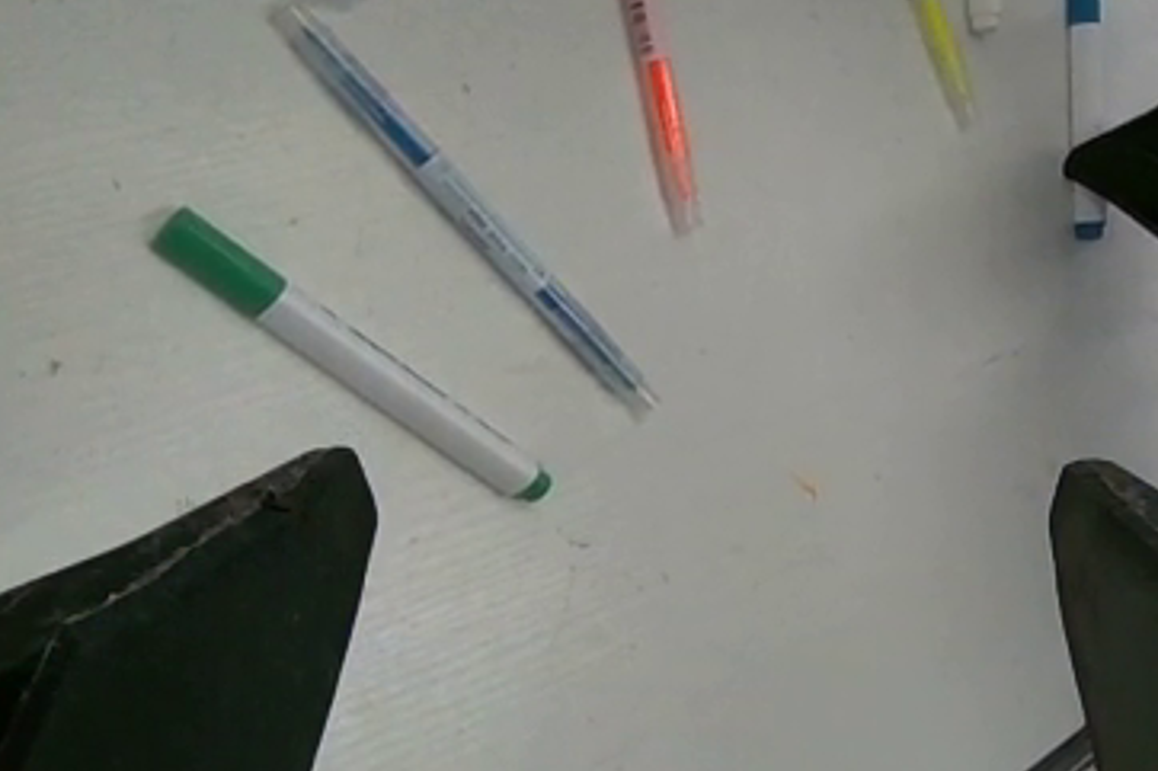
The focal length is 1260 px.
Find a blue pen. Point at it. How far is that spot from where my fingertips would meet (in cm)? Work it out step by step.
Where the fingertips would meet: pixel (705, 483), depth ≈ 14.9 cm
Blue pen: pixel (315, 43), depth ≈ 33.0 cm
Forward = object depth − fingertip depth = 33.0 − 14.9 = 18.1 cm
Right of the fingertips ≈ -10.9 cm
Down from the fingertips ≈ -9.5 cm
Distance = √(forward² + right² + down²) = √(18.1² + (-10.9)² + (-9.5)²) = 23.2 cm
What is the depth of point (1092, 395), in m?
0.529
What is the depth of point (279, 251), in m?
0.325
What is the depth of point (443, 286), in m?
0.352
